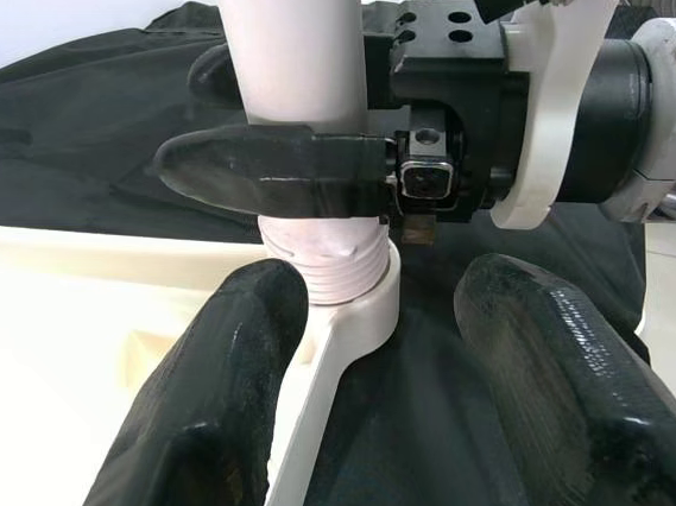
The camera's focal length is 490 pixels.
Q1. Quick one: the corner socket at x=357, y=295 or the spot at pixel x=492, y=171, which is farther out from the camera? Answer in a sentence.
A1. As for the spot at pixel x=492, y=171 and the corner socket at x=357, y=295, the farther away is the corner socket at x=357, y=295.

